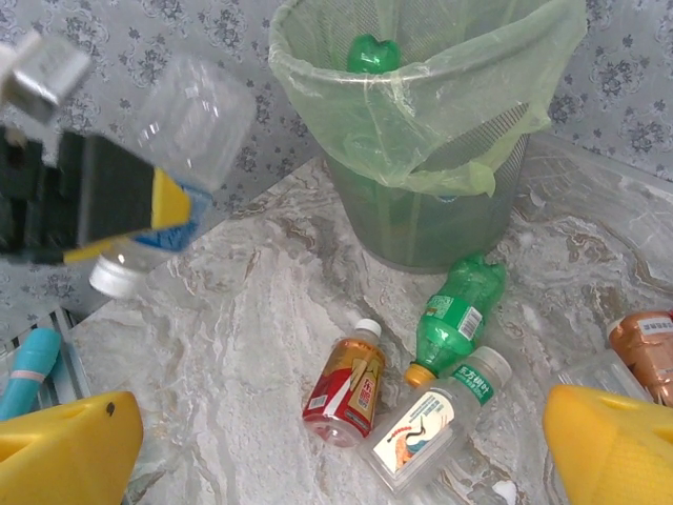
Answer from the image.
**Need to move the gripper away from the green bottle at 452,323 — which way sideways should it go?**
Left.

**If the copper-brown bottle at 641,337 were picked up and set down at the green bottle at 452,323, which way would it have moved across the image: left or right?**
Left.

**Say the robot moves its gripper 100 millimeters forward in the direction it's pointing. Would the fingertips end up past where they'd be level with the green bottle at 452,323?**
No.

